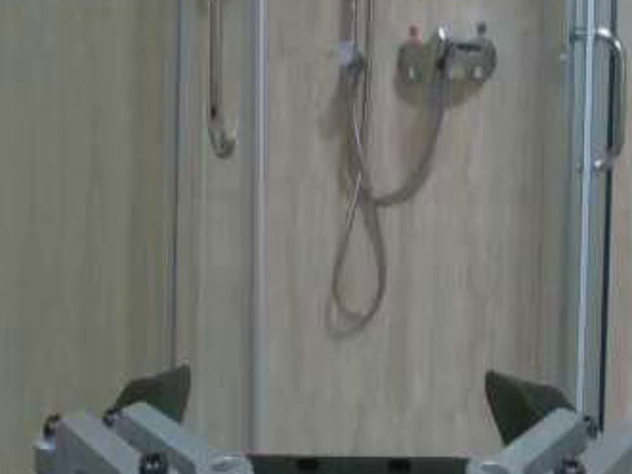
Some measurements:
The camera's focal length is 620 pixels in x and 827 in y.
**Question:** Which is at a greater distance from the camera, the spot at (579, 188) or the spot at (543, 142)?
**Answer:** the spot at (543, 142)

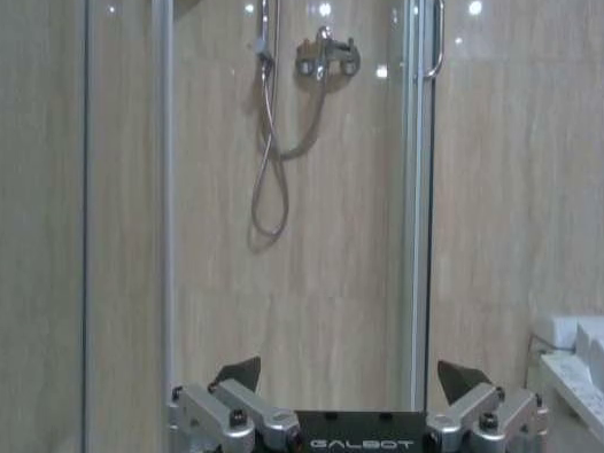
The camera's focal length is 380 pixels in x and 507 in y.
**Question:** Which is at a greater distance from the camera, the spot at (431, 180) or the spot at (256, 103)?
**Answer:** the spot at (256, 103)

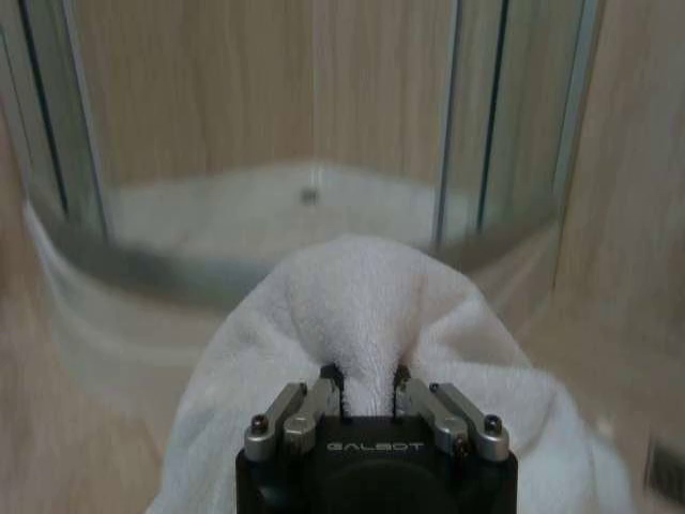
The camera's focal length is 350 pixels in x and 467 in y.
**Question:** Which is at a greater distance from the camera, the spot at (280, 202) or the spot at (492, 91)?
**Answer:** the spot at (280, 202)

